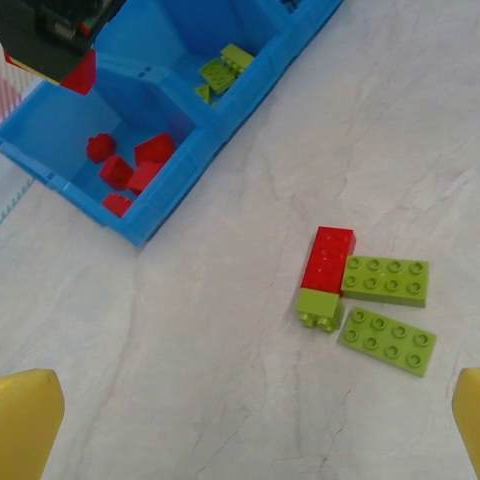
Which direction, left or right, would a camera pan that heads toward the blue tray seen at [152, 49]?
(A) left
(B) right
(A)
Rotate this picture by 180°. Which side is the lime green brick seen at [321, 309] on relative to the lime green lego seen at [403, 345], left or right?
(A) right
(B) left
(A)
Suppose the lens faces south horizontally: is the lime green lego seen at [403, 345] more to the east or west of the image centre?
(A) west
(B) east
(A)
